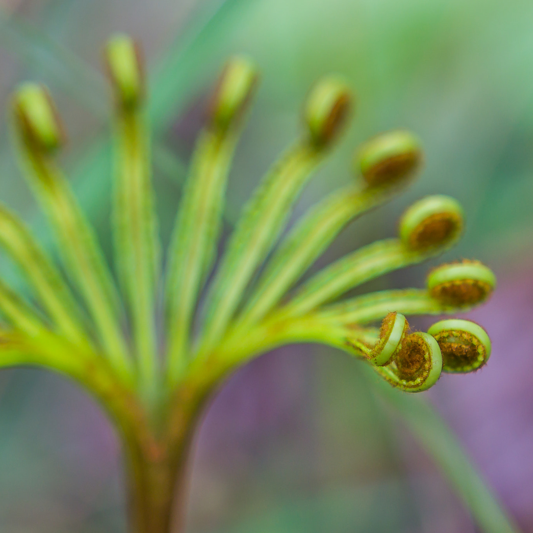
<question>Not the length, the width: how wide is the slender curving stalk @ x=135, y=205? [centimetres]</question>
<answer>To fit around the slender curving stalk @ x=135, y=205, the fingers should spread 0.3cm.</answer>
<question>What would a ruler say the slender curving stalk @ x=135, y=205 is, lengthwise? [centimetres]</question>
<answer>End to end, the slender curving stalk @ x=135, y=205 spans about 3.1cm.</answer>
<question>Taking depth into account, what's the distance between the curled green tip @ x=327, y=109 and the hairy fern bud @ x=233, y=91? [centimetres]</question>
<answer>The vector from the curled green tip @ x=327, y=109 to the hairy fern bud @ x=233, y=91 has a length of 0.9cm.</answer>
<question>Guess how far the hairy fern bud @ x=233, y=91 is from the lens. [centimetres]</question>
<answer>Seen from the camera, the hairy fern bud @ x=233, y=91 lies at a depth of 11.6cm.</answer>
